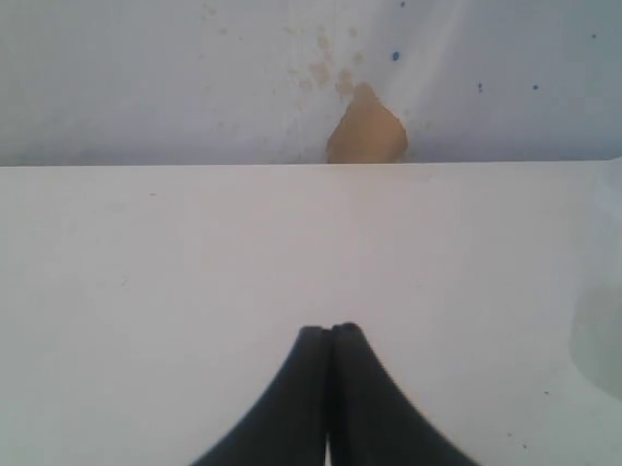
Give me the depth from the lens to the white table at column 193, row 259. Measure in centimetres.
about 44.7 centimetres
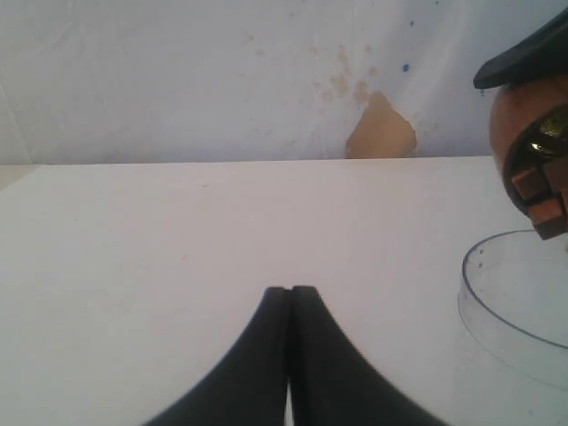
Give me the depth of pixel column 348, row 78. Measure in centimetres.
about 57.2 centimetres
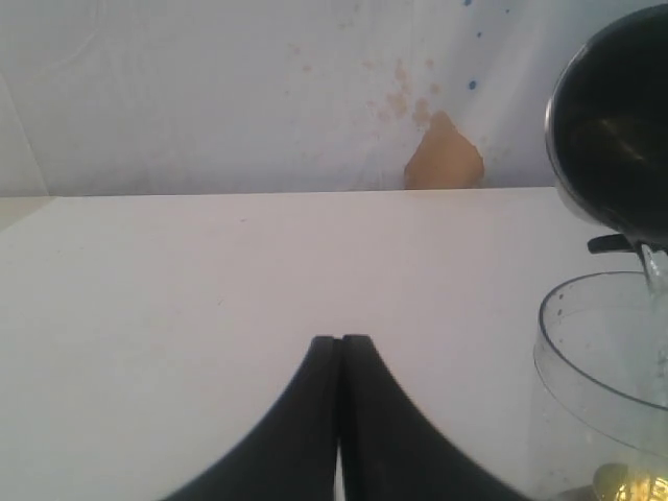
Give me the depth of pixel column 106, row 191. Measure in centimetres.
about 66.6 centimetres
